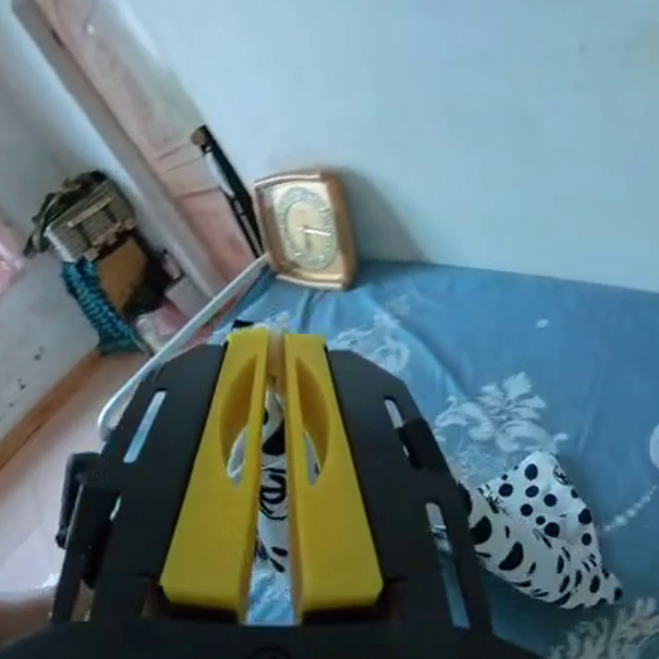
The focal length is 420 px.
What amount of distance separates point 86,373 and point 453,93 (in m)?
2.96

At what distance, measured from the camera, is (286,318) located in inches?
46.65

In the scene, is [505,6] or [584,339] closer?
[505,6]

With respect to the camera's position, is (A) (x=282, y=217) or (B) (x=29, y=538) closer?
(A) (x=282, y=217)

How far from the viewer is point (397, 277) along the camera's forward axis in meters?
1.10

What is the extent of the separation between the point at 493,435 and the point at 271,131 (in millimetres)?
939

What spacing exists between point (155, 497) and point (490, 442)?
26.71 inches

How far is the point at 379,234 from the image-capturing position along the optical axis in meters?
1.14

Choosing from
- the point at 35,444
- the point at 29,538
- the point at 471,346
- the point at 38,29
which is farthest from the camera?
the point at 35,444

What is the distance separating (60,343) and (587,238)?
308.3cm

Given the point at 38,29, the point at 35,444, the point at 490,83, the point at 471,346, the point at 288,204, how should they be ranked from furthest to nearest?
the point at 35,444 → the point at 38,29 → the point at 288,204 → the point at 471,346 → the point at 490,83

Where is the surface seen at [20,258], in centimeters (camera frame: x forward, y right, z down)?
(229.3, -204.6, -50.1)

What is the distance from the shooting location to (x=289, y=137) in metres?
1.07

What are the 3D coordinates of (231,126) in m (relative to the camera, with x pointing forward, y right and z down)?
(1.172, -0.282, -0.620)

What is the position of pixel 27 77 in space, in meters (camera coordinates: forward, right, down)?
(1.786, -1.702, -1.521)

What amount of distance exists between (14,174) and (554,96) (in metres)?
3.04

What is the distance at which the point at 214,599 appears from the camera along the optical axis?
0.06m

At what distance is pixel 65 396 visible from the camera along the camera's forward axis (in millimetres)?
2650

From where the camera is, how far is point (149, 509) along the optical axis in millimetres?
65

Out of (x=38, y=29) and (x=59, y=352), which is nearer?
(x=38, y=29)

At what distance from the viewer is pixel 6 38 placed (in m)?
1.57

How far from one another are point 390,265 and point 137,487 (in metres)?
1.12

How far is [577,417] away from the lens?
0.61 metres
